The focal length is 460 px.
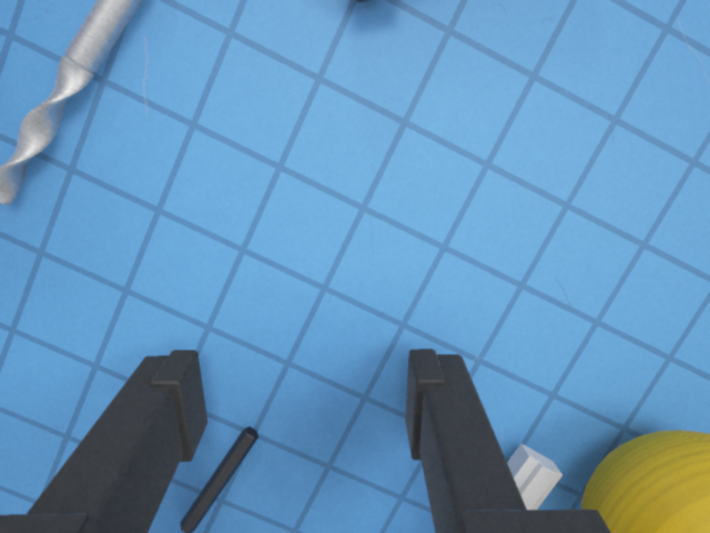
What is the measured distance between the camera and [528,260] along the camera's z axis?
0.130 metres

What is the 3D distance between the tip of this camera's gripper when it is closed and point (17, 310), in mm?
86

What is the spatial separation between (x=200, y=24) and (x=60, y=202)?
62mm

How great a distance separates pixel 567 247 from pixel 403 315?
0.166 ft

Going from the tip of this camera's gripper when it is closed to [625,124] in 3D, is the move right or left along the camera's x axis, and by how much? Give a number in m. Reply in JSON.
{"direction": "right", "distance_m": 0.087}

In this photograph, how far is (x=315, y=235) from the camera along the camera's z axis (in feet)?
0.422

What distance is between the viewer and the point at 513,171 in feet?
0.413

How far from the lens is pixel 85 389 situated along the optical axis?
137 millimetres

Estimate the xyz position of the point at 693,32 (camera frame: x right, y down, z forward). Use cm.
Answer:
(8.9, -6.1, 11.9)

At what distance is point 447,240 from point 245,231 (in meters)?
0.057

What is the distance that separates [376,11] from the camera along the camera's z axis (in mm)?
118

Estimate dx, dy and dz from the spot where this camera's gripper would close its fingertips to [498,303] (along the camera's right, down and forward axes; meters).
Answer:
(0.056, -0.024, 0.002)

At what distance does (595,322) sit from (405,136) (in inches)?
3.05

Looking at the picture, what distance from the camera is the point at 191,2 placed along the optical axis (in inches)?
4.62

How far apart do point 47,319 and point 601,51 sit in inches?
6.72

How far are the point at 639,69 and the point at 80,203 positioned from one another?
0.155m

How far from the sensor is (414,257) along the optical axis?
0.130 m

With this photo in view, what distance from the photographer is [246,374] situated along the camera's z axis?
13.6 cm

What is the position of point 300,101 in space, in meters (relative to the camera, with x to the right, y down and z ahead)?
(-0.015, -0.044, 0.122)

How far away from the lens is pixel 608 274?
0.131 meters

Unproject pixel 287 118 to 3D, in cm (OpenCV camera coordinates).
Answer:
(-1.8, -4.0, 12.3)
